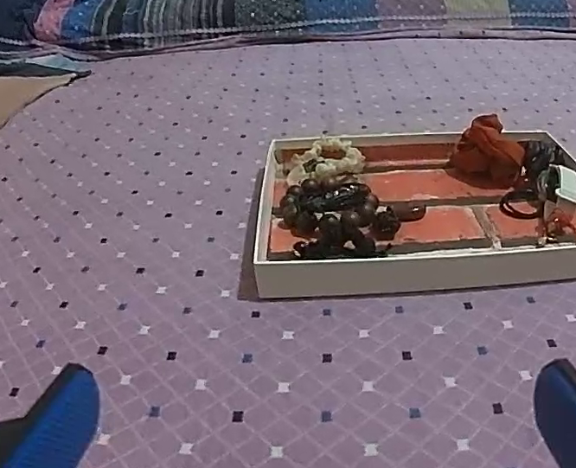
The camera is separated from the point at [452, 24] by 111.7 centimetres.
The distance from the camera to the point at [380, 158] comes out to 60.1 centimetres.
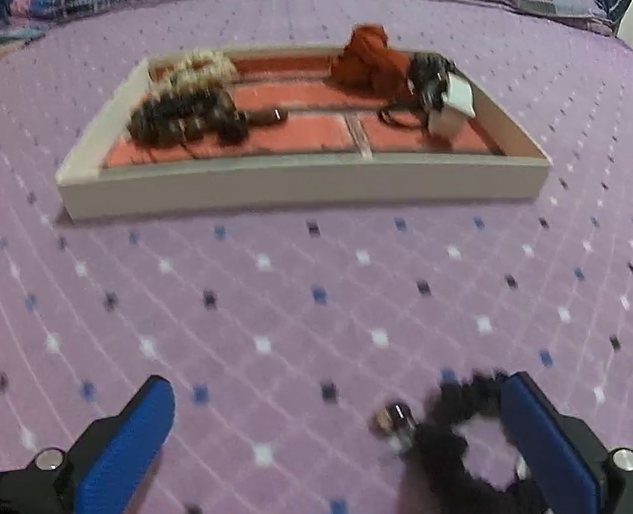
The camera is separated from the point at [598, 236] by 23.6 centimetres.
The distance from the camera to the point at [8, 217] comes out to 23.2 centimetres.
